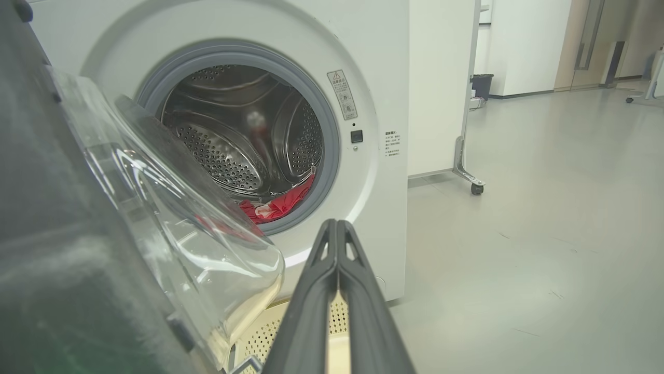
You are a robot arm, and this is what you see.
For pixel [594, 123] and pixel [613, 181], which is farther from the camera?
Pixel [594, 123] is deeper.

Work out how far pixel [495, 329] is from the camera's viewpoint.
I'd estimate 57.2 centimetres.

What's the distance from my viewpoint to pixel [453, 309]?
Around 62.7 centimetres.

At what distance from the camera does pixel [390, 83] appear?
It's about 40.5 centimetres away.

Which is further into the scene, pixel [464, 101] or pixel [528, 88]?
Probably pixel [528, 88].

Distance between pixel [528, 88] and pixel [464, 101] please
I get 241.1 centimetres.

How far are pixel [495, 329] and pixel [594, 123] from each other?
Around 220.5 centimetres.

